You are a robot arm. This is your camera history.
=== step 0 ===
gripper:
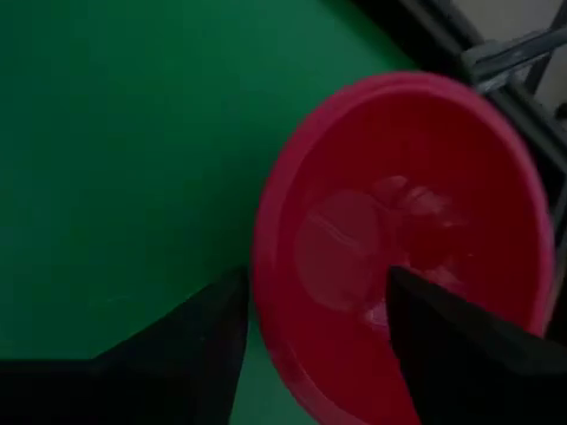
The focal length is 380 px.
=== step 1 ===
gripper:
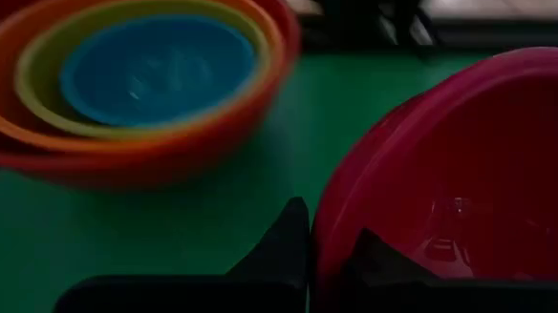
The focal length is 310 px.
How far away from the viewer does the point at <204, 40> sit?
10.6 in
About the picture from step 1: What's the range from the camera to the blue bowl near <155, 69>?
10.7 in
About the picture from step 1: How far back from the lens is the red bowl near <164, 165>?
7.2 in
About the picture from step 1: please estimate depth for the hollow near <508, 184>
4.8 in
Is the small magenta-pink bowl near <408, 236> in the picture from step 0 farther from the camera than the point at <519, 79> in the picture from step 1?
Yep
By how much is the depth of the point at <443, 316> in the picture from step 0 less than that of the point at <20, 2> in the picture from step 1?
7.2 in
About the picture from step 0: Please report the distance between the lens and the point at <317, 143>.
4.0 in
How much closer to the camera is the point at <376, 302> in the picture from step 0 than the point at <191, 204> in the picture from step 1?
4.4 in
